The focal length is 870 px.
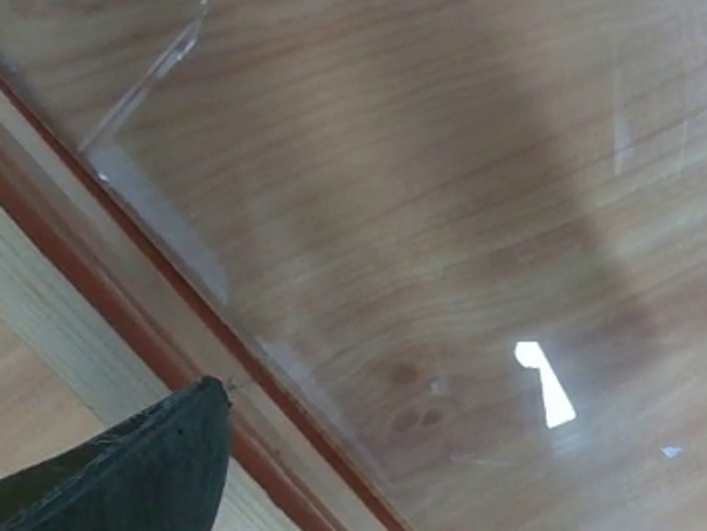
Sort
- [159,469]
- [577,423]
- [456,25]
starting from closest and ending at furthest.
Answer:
[159,469] < [456,25] < [577,423]

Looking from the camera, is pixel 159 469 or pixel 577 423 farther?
pixel 577 423

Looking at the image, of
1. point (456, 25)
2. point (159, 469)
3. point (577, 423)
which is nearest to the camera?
point (159, 469)

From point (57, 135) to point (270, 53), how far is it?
0.041 m

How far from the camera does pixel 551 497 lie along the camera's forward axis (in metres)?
0.179

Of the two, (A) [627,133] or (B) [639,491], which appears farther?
(B) [639,491]

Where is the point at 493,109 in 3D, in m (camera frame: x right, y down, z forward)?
(0.025, -0.028, 0.154)

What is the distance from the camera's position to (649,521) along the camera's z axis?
179 millimetres

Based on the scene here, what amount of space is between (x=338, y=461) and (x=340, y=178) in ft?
0.196

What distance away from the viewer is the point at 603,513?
0.180 meters

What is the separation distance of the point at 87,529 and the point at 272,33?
0.089 m

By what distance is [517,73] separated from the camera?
0.152 meters

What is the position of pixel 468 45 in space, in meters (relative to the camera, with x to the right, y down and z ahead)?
(0.020, -0.038, 0.151)

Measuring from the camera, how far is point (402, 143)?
158 millimetres

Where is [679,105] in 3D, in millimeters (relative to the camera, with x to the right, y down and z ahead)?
(59, -29, 150)

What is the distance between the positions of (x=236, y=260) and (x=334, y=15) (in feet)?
0.160

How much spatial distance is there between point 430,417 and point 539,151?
2.29 inches

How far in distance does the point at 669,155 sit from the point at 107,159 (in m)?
0.102

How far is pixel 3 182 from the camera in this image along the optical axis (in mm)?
162

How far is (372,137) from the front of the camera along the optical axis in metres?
0.158

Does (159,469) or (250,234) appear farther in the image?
(250,234)

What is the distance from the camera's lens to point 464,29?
0.150m

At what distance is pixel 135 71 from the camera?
159 millimetres
